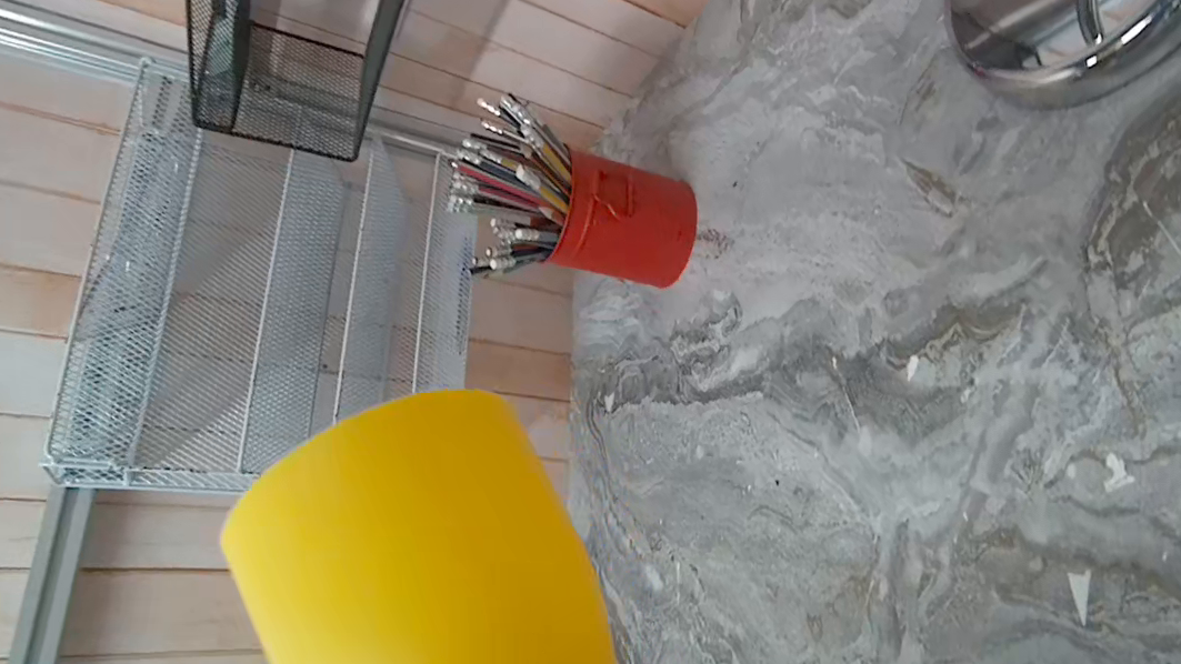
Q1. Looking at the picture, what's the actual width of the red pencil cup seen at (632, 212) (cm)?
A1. 10.7 centimeters

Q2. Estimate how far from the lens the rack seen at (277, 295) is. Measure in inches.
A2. 26.0 inches

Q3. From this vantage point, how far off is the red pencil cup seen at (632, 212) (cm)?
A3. 59.9 centimeters

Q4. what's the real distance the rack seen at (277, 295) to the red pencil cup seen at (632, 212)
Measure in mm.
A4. 330 millimeters

